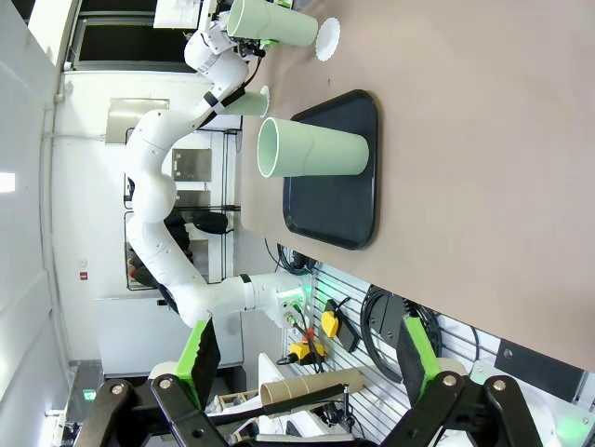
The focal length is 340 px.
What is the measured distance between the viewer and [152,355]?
403.2cm

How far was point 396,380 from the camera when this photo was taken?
0.66 metres

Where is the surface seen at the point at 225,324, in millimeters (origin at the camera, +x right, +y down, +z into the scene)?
(-994, 1239, 4409)

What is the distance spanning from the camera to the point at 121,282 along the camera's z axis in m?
3.99

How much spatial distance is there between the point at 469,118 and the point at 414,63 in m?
0.13

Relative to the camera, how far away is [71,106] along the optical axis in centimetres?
346.7

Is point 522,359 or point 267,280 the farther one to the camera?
point 267,280

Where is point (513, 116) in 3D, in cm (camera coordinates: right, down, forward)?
(22.3, -12.1, 28.5)

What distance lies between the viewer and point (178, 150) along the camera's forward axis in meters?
4.06

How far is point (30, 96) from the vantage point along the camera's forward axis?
2.66m

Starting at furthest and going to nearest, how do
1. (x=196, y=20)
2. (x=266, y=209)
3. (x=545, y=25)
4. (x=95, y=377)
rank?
(x=95, y=377) > (x=196, y=20) > (x=266, y=209) > (x=545, y=25)

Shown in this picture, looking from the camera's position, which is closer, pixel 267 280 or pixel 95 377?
pixel 267 280

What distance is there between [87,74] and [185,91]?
1.41m

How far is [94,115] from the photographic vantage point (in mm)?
3608

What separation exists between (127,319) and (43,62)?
3421 mm

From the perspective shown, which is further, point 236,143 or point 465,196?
point 236,143

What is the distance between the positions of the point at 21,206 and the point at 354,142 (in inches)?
149.91

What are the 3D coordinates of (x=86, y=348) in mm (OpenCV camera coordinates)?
(-2941, 1601, 3851)

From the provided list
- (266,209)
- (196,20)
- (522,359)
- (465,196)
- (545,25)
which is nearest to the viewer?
(545,25)

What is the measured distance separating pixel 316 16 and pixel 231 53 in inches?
8.42

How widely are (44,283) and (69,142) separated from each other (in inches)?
70.84

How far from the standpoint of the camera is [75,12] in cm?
315.0

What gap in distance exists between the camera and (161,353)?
4.07m
